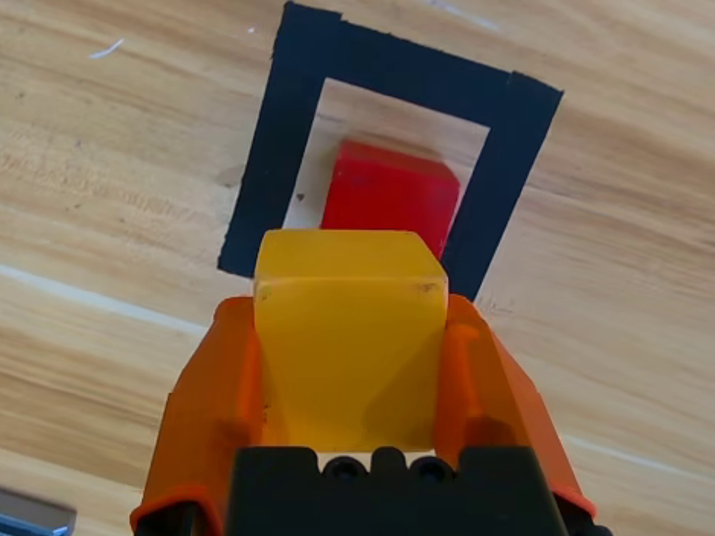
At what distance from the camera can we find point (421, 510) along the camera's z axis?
73mm

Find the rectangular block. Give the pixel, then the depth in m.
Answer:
[392, 192], 0.194 m

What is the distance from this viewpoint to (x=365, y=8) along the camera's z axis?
8.22 inches

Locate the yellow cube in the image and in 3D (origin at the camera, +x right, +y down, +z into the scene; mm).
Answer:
[349, 340], at (-2, 16, 131)

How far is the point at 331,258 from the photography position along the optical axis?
13.7 centimetres

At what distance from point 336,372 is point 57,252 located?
159 millimetres

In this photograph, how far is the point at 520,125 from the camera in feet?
0.726

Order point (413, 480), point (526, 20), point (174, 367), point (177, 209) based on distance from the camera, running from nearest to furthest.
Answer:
point (413, 480) < point (526, 20) < point (177, 209) < point (174, 367)

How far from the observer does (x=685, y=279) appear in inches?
9.44

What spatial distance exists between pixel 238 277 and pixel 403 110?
9.1 cm

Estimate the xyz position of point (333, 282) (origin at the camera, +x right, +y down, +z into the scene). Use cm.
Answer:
(-0.5, 0.3, 12.6)

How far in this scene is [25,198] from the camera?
0.752ft

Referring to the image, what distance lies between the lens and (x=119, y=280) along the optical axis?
24.0cm

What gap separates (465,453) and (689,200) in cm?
18.9

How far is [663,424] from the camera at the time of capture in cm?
26.0

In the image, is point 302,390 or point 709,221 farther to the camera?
point 709,221

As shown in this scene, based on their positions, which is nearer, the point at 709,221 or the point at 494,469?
the point at 494,469

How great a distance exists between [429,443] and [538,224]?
121 mm

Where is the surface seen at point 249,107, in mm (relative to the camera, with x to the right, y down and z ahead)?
(-40, -59, 219)
